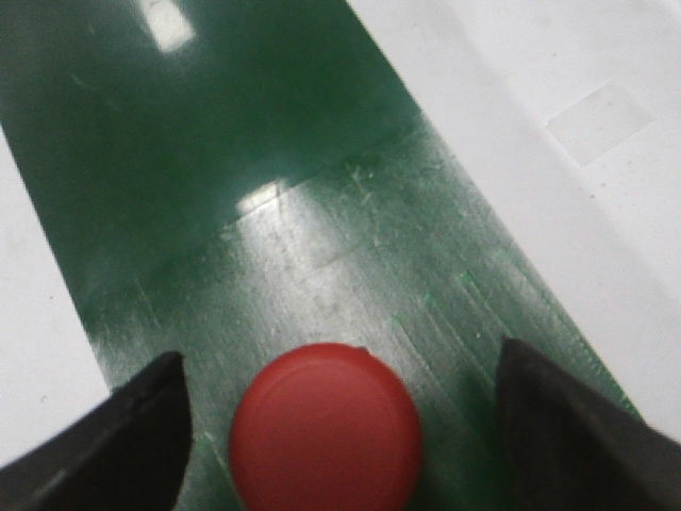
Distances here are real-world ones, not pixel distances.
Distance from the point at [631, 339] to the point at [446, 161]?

13.0 cm

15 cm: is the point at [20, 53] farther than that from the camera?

yes

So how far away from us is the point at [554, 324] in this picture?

17.7 cm

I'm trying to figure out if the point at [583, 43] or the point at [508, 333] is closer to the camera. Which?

the point at [508, 333]

